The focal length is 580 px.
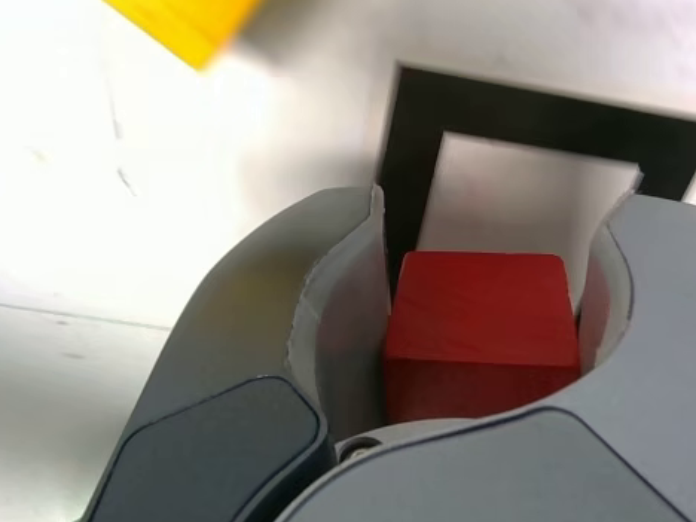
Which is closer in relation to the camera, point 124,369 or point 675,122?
point 675,122

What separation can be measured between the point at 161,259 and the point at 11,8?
0.276 feet

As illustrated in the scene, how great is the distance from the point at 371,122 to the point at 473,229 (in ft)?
0.162

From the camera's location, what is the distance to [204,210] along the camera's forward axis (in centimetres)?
18.8

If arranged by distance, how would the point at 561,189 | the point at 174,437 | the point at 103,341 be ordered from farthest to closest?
the point at 103,341 → the point at 561,189 → the point at 174,437

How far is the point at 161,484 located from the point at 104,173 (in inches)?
5.46

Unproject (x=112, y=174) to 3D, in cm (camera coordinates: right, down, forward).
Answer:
(-7.3, -2.7, 18.3)

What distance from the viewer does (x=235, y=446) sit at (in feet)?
0.225

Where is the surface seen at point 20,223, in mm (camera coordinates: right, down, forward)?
(-107, -12, 195)

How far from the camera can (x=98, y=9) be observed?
15.5 centimetres

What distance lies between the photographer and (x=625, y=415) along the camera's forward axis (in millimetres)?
60

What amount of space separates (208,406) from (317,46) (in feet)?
0.371

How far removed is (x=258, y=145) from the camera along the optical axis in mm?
174

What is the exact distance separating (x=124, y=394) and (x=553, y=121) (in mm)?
192

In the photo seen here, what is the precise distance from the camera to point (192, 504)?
0.064m

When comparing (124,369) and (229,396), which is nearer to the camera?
(229,396)

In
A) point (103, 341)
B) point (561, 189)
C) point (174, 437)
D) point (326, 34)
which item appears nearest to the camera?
point (174, 437)

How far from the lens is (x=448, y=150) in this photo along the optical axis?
0.172 metres

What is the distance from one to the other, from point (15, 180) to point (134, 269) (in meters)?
0.045

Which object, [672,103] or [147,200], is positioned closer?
[672,103]

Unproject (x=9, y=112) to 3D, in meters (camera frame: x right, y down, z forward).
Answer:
(-0.098, -0.044, 0.173)

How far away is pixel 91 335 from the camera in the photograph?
8.74 inches

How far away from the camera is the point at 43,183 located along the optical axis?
0.186 meters
